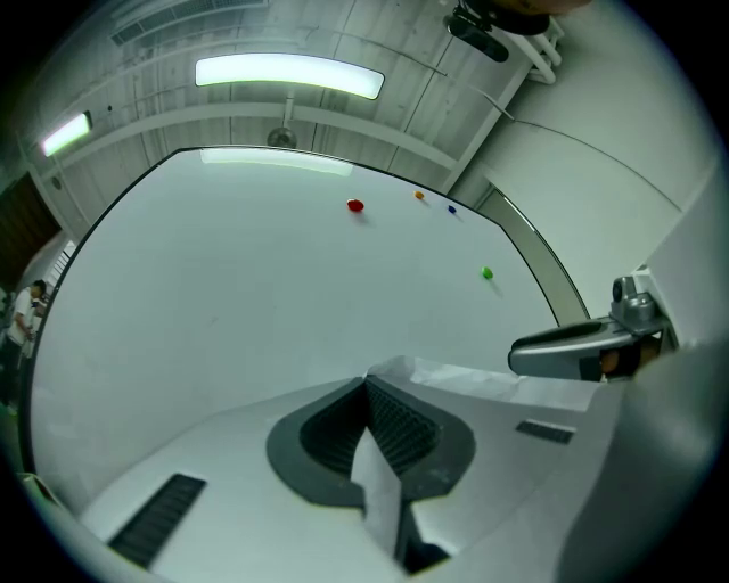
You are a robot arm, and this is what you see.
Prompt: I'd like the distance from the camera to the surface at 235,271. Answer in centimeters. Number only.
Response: 15.6

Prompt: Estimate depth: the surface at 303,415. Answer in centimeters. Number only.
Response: 6.4

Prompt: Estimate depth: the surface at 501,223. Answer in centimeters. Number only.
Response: 130.7

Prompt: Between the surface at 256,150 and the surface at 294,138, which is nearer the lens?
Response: surface at 256,150

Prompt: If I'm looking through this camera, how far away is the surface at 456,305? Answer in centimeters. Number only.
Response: 23.5

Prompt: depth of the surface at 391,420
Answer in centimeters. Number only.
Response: 7.8

